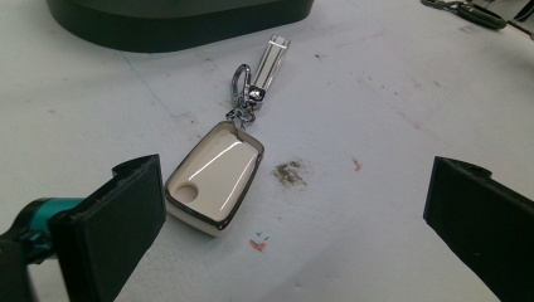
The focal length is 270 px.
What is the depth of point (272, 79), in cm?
24.0
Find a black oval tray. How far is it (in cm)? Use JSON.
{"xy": [175, 29], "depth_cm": 22.0}
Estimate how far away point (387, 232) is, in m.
0.173
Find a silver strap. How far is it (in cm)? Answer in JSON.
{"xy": [271, 59], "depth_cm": 24.2}
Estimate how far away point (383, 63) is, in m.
0.313
